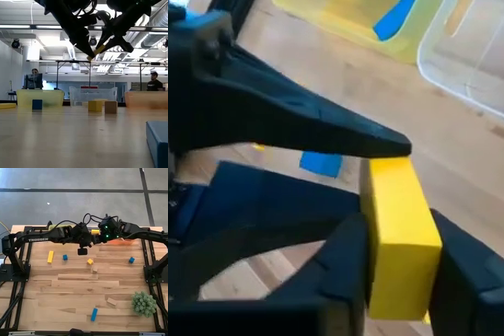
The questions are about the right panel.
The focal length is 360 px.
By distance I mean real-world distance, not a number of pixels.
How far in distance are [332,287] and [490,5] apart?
331mm

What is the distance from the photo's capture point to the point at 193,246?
4.76 inches

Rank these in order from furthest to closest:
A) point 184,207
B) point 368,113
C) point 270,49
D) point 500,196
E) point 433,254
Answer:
point 270,49
point 368,113
point 500,196
point 184,207
point 433,254

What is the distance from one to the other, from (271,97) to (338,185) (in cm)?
26.5

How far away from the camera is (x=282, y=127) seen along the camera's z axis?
0.119 meters

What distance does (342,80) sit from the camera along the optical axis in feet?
1.316

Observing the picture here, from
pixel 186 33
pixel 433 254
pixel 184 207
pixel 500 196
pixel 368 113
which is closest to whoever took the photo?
pixel 433 254

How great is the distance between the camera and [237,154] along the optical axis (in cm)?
48.5

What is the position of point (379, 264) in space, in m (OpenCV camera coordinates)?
(0.010, 0.022, 0.081)

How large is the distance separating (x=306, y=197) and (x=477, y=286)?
0.285 feet

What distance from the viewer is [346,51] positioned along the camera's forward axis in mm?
405

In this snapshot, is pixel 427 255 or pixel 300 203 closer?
pixel 427 255

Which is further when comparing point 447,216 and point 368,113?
point 368,113

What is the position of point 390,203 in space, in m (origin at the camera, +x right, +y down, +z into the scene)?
(0.015, 0.010, 0.095)

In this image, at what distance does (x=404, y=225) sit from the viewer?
0.085m

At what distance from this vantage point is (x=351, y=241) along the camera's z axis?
8.4cm

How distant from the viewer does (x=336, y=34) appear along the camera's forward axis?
419mm

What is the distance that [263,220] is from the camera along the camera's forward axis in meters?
0.129

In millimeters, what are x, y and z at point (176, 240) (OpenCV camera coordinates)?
(-52, 24, 120)

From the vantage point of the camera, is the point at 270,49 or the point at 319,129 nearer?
the point at 319,129

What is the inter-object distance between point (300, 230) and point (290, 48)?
37.7 centimetres
